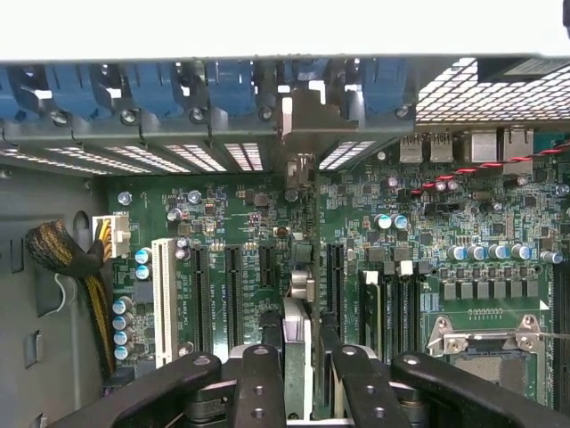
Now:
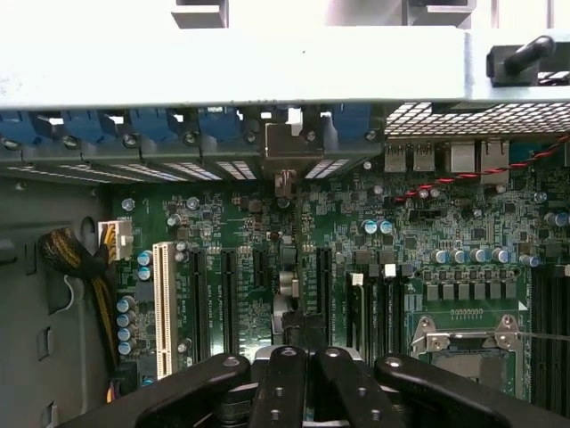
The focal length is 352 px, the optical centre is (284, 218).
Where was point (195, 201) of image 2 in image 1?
[197, 195]
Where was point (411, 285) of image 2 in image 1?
[427, 284]
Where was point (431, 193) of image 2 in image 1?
[448, 186]
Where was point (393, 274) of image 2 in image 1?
[409, 271]
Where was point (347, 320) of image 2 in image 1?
[360, 321]
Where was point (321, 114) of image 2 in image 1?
[346, 88]
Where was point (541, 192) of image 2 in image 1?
[563, 184]
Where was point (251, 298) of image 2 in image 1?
[257, 298]
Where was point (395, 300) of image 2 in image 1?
[411, 299]
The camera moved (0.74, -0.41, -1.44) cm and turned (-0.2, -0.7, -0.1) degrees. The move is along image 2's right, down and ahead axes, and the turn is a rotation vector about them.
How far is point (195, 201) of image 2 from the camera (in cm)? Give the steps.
In image 1: (197, 195)
Lens distortion: small
Corrected for the turn = (197, 195) rotated by (0.2, 0.7, 0.1) degrees = (202, 194)
Disparity in x = 202 - 195 = 7 px, too small to triangulate
Depth by eye: about 22.6 cm
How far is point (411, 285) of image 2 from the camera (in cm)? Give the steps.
In image 1: (427, 284)
Lens distortion: small
Corrected for the turn = (427, 284) rotated by (0.2, 0.7, 0.1) degrees = (432, 283)
Disparity in x = 432 - 411 = 21 px
Pixels from centre = 432 - 284 = 148 px
Depth = (focal length * move right - pixels from centre * move ahead) / disparity = (352 * 0.74 - 148 * (-1.44)) / 21 = (260.48 - (-213.12)) / 21 = 473.6 / 21 = 22.6 cm
